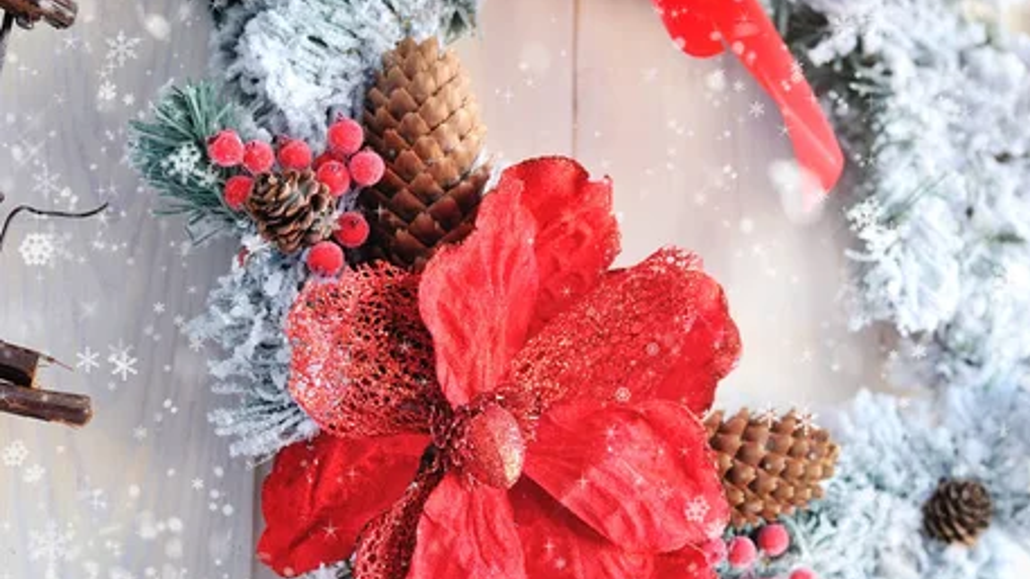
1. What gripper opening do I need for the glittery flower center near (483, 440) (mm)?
40 mm
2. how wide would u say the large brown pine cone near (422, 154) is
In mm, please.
46 mm
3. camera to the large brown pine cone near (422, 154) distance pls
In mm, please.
784 mm
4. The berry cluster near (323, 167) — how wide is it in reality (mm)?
73 mm
